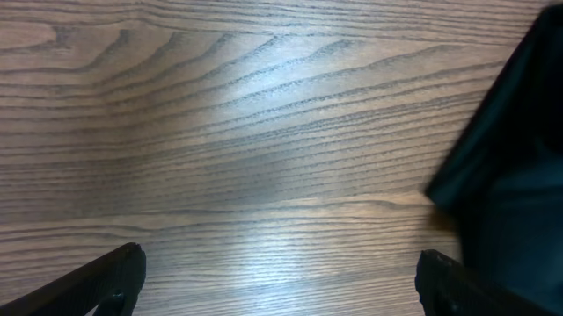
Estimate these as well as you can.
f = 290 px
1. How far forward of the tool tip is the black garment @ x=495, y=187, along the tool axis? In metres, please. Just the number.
0.145
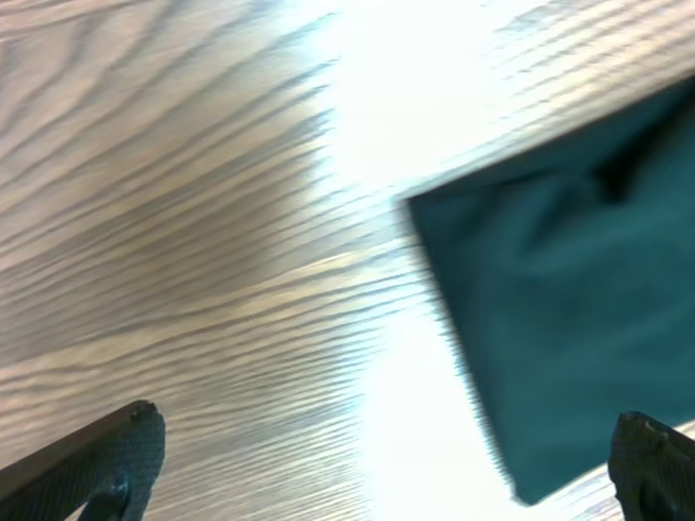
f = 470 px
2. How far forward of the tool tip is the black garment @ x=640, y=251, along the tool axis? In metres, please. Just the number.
0.149
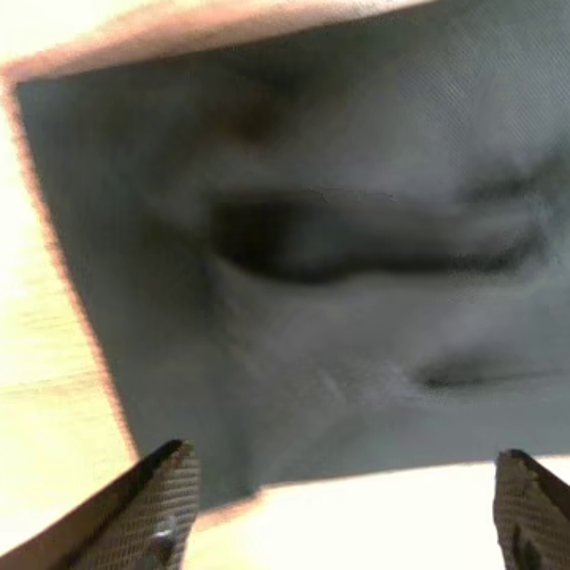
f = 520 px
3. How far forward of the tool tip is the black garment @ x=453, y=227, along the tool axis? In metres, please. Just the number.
0.105
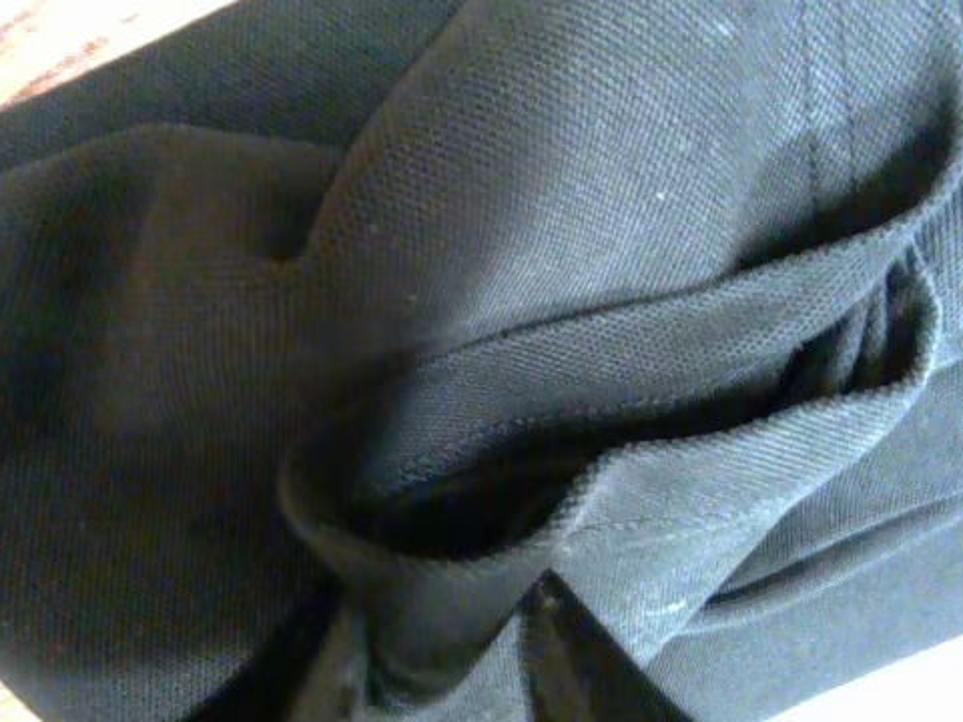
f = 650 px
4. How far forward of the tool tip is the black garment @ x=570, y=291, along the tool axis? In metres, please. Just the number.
0.009
